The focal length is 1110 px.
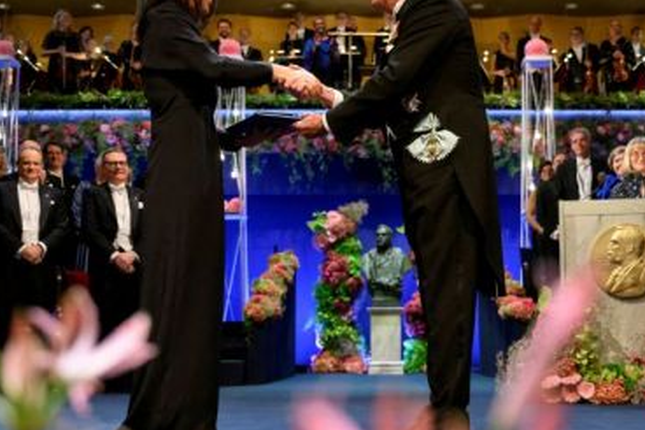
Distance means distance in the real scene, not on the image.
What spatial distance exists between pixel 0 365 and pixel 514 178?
1183cm

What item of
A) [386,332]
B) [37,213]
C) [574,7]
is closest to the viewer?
[37,213]

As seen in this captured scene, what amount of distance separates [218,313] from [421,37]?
1.02 m

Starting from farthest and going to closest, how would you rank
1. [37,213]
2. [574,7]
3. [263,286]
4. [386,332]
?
[574,7]
[386,332]
[263,286]
[37,213]

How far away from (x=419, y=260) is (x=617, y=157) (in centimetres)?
454

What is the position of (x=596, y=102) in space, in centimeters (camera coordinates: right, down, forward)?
(285, -116, 1149)

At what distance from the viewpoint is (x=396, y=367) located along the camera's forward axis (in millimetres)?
10768

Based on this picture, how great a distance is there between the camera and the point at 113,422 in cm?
462

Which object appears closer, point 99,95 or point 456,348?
point 456,348

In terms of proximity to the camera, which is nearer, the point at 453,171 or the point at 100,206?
the point at 453,171

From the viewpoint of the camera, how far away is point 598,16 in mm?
17278

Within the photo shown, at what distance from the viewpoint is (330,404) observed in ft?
0.81

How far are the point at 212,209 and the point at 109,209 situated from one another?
421cm

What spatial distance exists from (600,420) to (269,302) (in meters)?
3.98

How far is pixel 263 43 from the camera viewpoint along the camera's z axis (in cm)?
1745

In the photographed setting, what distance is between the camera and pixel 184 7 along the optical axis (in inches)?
136

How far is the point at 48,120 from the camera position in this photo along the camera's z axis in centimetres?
1146

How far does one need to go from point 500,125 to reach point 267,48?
695 centimetres

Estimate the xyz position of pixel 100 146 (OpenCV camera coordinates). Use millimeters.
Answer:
(-2220, -677, 11265)

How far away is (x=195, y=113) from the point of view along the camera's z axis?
3415 millimetres

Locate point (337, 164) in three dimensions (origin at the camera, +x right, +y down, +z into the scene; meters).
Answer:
(0.16, -0.54, 11.92)

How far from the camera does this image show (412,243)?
3219 mm

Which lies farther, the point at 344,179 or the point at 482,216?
the point at 344,179
